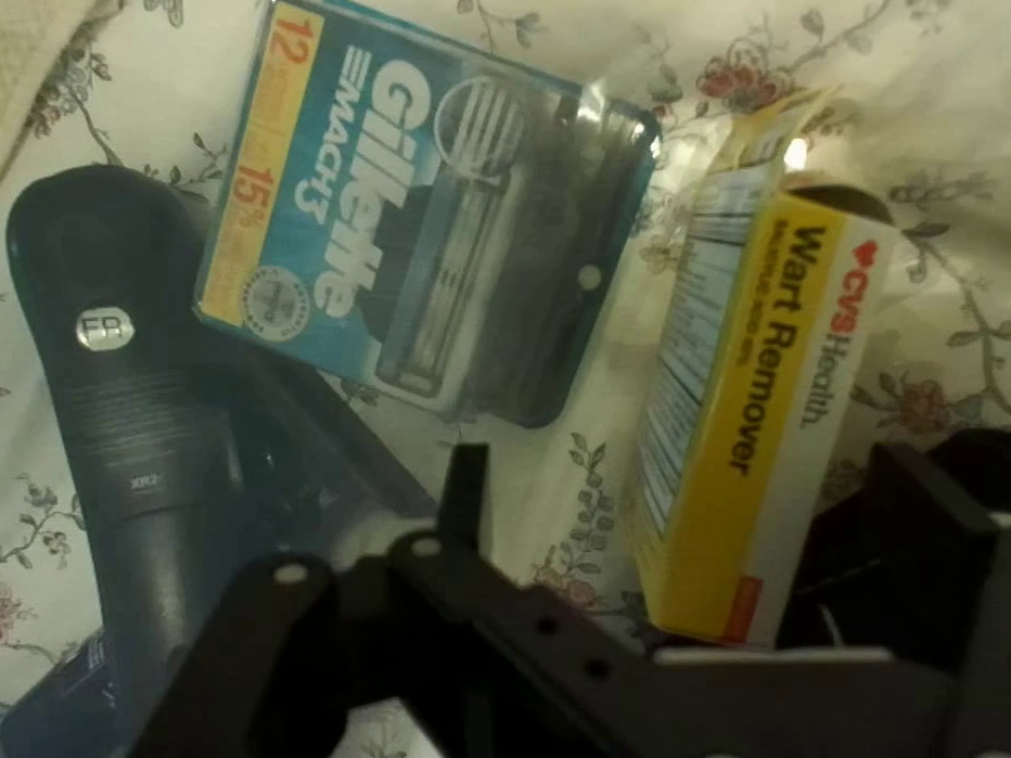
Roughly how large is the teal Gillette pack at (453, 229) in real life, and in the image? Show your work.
True size ~ 11.1 cm
Edges: (234, 153), (609, 283)
Size in the image = sqrt((609 - 234)**2 + (283 - 153)**2) = 397 px
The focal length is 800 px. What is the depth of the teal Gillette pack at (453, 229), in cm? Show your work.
Distance = focal length * true size / size in the image = 800 * 11.1 / 397 = 22.4 cm
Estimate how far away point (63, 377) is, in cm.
23.3
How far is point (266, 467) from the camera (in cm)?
25.5
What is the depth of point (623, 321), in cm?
24.2
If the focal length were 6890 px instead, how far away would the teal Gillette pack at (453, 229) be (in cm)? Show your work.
Distance = focal length * true size / size in the image = 6890 * 11.1 / 397 = 192.6 cm
